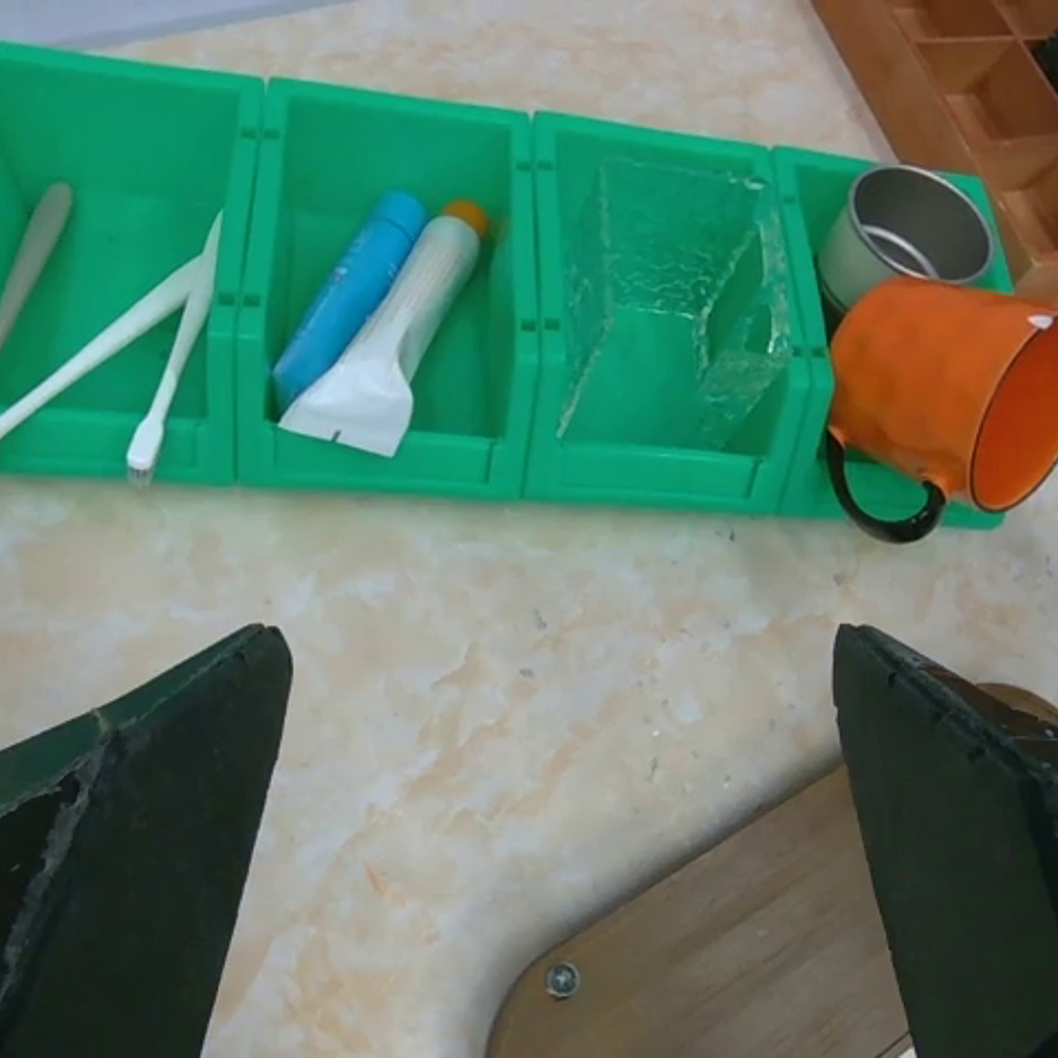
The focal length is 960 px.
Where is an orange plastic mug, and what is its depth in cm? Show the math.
Pixel: (964, 364)
Endpoints: (932, 527), (975, 290)
Apparent size = sqrt((975 - 932)**2 + (527 - 290)**2) = 241 px
Physical size ~ 10.0 cm
Depth = focal length * physical size / apparent size = 960 * 10.0 / 241 = 39.8 cm
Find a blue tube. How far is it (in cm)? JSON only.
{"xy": [349, 298], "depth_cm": 43.5}
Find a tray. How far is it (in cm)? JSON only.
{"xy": [82, 120], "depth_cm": 42.9}
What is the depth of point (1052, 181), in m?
0.603
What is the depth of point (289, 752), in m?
0.385
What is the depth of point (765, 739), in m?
0.430
